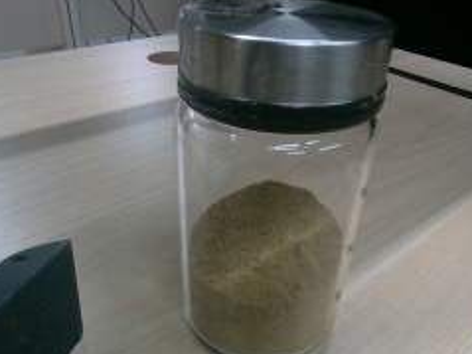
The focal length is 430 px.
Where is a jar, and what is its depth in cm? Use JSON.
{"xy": [285, 56], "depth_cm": 10.8}
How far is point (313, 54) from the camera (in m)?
0.108
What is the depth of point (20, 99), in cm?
35.6
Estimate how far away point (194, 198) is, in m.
0.137
